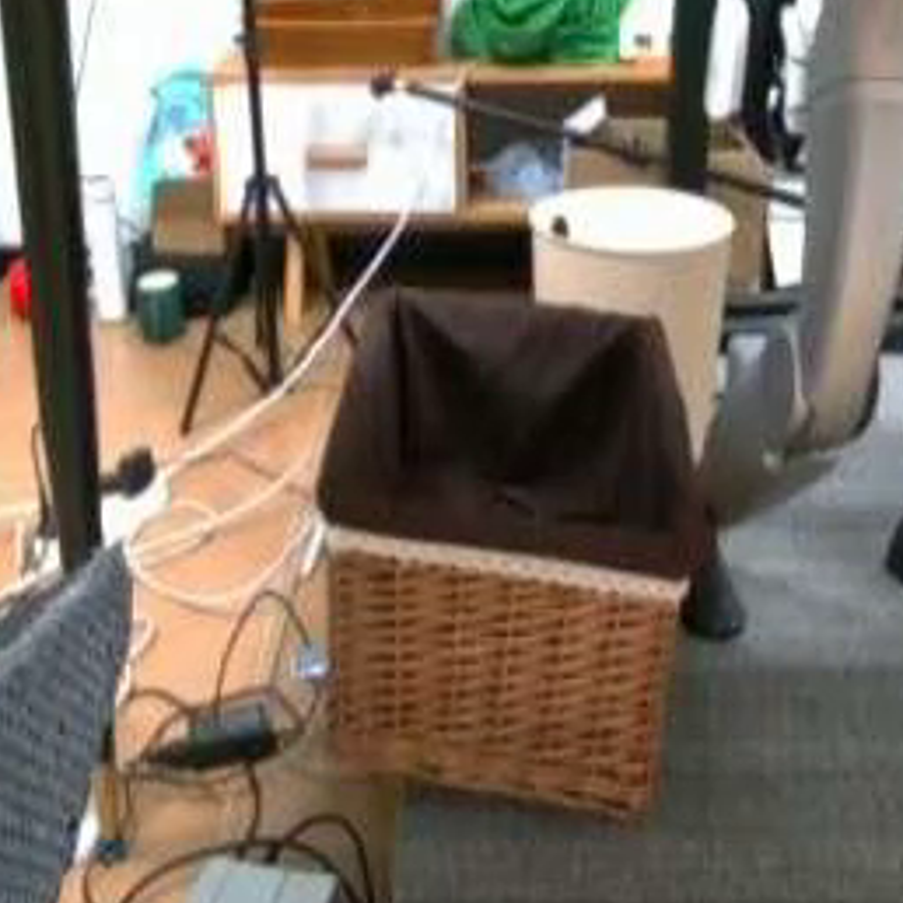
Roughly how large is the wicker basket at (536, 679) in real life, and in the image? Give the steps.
Actual span ~ 28.3 cm
Opposite edges: (334, 650), (663, 698)
Span in the image = sqrt((663 - 334)**2 + (698 - 650)**2) = 332 px
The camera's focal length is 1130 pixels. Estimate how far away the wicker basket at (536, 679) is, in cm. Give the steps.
Distance from the camera = focal length * actual span / span in the image = 1130 * 28.3 / 332 = 96.3 cm
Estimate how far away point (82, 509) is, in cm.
97.0
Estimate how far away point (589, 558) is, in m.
0.92
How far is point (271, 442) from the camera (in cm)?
190.0
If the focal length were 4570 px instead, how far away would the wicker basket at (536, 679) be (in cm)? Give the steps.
Distance from the camera = focal length * actual span / span in the image = 4570 * 28.3 / 332 = 389.6 cm
